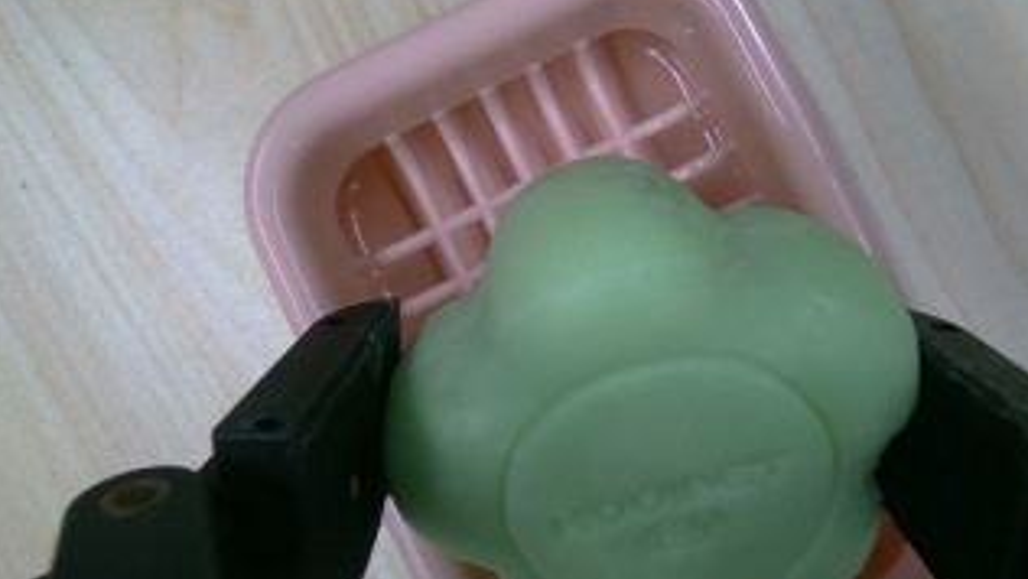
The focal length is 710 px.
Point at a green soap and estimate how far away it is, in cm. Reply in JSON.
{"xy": [652, 398], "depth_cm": 6.8}
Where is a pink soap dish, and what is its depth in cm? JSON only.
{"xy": [613, 56], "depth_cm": 11.3}
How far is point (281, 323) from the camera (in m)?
0.139
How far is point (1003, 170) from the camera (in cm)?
13.6
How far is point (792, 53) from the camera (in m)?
0.137
